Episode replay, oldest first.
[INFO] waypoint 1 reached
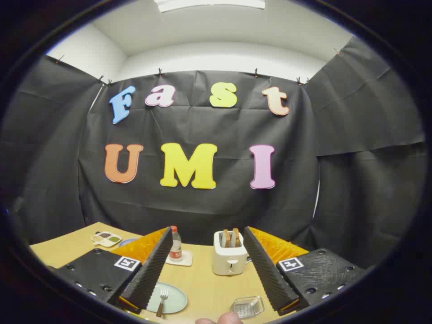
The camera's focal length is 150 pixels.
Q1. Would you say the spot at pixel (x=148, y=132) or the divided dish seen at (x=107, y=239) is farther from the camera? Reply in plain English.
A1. I think the spot at pixel (x=148, y=132).

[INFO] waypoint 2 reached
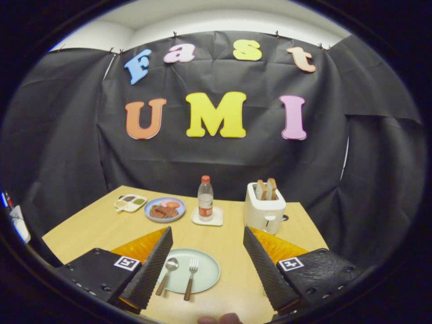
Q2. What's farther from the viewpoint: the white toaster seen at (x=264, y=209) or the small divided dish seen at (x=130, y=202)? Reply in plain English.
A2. Probably the small divided dish.

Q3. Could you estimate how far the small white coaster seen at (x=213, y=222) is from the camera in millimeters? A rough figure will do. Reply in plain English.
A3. I'd say 557 mm.

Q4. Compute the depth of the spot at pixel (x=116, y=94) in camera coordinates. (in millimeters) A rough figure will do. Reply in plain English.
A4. Around 780 mm.

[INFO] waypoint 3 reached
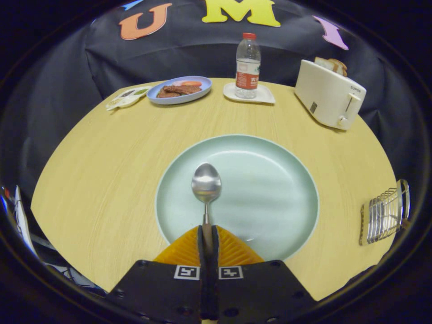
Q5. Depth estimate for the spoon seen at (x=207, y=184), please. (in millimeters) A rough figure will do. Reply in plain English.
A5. The depth is 180 mm.

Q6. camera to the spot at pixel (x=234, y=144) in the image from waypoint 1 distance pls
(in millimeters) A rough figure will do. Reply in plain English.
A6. It's about 881 mm away.

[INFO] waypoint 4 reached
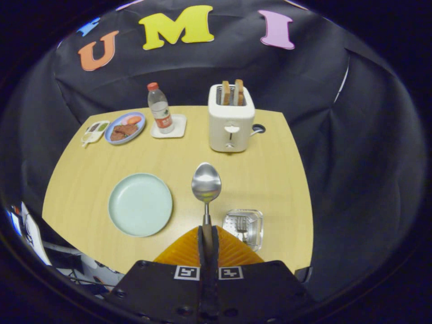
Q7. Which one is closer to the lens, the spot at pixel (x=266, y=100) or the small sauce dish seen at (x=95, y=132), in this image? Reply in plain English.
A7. It's the small sauce dish seen at (x=95, y=132).

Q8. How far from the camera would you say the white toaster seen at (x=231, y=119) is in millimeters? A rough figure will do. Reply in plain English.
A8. 341 mm, roughly.

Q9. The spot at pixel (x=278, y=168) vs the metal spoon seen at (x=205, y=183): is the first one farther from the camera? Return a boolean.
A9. True

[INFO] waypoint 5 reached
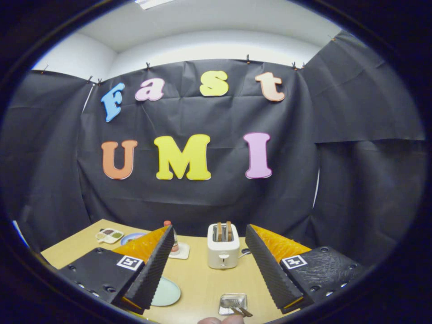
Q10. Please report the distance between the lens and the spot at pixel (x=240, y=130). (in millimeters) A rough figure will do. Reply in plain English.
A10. Around 839 mm.

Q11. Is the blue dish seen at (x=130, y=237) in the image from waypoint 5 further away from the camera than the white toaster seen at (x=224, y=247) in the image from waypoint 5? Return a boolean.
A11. True

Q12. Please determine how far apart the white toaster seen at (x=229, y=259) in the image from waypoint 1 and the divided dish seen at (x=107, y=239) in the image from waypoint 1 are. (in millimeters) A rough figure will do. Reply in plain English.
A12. That's roughly 658 mm.

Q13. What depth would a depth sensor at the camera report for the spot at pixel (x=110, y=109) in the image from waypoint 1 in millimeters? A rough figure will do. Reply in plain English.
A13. It's about 895 mm away.

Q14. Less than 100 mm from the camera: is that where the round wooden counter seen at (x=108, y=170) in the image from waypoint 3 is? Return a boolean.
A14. False

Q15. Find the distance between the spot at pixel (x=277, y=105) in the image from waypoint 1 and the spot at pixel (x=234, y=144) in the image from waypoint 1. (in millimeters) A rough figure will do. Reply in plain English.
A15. I get 480 mm.

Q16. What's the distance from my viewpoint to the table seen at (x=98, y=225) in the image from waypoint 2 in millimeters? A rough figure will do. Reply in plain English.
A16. It's roughly 419 mm from the lens.

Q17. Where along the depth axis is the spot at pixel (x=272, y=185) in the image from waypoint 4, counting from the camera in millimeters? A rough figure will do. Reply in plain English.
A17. 403 mm or so.

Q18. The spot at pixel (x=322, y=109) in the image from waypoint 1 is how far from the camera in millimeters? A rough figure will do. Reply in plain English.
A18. Close to 702 mm.

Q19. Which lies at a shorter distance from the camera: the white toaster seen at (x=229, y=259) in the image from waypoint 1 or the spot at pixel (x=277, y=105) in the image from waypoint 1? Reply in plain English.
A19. Looks like the white toaster seen at (x=229, y=259) in the image from waypoint 1.

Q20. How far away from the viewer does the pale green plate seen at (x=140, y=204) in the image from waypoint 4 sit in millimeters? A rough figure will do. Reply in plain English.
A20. It's about 354 mm away.

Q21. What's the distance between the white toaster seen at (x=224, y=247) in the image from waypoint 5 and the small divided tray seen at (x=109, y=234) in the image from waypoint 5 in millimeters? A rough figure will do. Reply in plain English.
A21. About 676 mm apart.

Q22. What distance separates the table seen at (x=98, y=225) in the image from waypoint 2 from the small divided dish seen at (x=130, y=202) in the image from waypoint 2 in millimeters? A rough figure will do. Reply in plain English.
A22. The distance is about 235 mm.

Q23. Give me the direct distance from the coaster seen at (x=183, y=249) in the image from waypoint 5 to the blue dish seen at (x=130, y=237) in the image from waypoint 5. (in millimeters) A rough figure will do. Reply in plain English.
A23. About 308 mm apart.

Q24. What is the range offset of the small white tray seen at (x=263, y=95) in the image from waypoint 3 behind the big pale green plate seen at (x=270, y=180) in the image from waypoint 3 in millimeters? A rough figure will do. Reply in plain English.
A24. It's 179 mm farther away.

